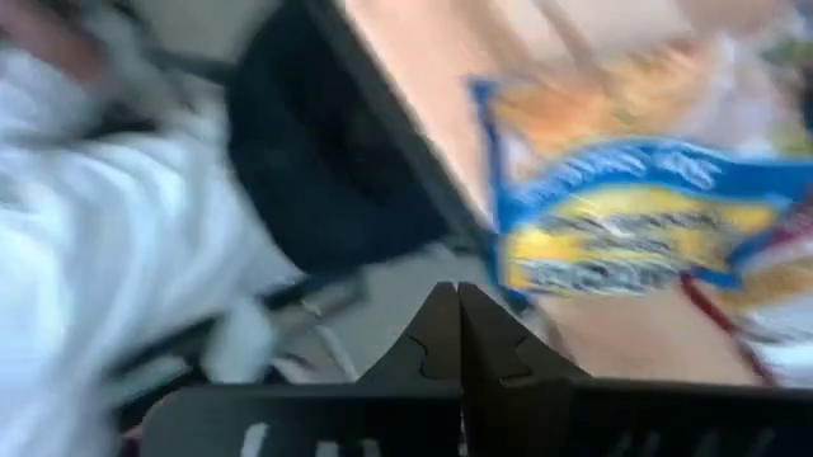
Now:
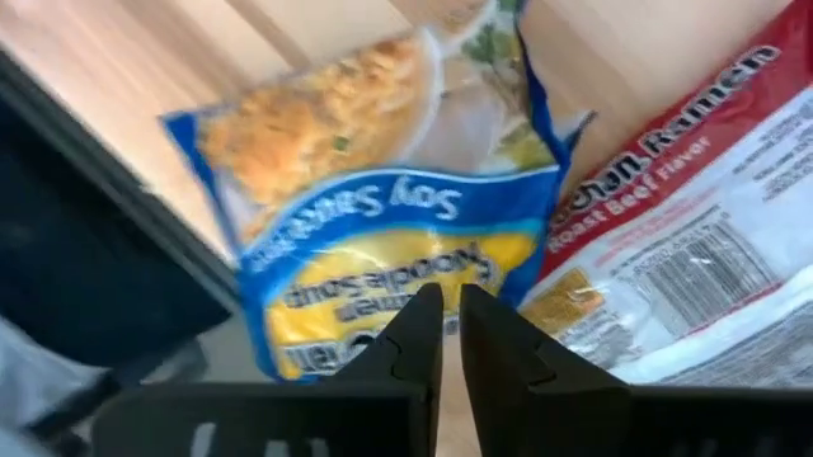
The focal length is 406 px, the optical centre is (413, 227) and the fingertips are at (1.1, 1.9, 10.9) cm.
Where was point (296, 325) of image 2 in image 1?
[539, 246]
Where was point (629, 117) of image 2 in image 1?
out of view
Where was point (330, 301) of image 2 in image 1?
[576, 233]
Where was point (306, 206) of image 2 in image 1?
[580, 159]
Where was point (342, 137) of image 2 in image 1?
[624, 111]
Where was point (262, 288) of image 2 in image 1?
[515, 214]
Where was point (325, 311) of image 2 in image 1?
[569, 240]
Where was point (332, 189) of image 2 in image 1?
[606, 150]
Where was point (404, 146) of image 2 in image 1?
[677, 123]
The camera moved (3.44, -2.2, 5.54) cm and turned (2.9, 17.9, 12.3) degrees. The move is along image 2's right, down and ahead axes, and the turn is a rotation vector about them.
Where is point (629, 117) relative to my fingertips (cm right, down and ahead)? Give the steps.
Match in image 1: out of view, so can't triangulate
Estimated depth ≈ 13.6 cm
Right of the camera = (x - centre x) * depth / focal length = (629 - 413) * 13.6 / 406 = 7.2 cm
Down from the camera = (y - centre y) * depth / focal length = (117 - 227) * 13.6 / 406 = -3.7 cm
From the fingertips = (right, down, depth) - fingertips = (7.2, -3.7, 13.6) - (1.1, 1.9, 10.9) = (6.1, -5.6, 2.7) cm
Between the fingers? no
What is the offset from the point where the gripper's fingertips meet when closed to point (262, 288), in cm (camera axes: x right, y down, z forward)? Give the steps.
Match in image 1: (515, 214)
Lens distortion: small
Corrected for the turn = (515, 214) rotated by (-2.9, -17.9, -12.3) degrees = (384, 227)
Disparity in x = 384 - 262 = 122 px
Pixels from centre = 384 - 413 = -29 px
Depth = (focal length * move right - pixels from centre * move ahead) / disparity = (406 * 3.44 - (-29) * 5.54) / 122 = (1396.64 - (-160.66)) / 122 = 1557.3 / 122 = 12.8 cm
Right of the camera = (x - centre x) * depth / focal length = (262 - 413) * 12.8 / 406 = -4.8 cm
Down from the camera = (y - centre y) * depth / focal length = (288 - 227) * 12.8 / 406 = 1.9 cm
From the fingertips = (right, down, depth) - fingertips = (-4.8, 1.9, 12.8) - (1.1, 1.9, 10.9) = (-5.9, 0.0, 1.9) cm
Between the fingers? no
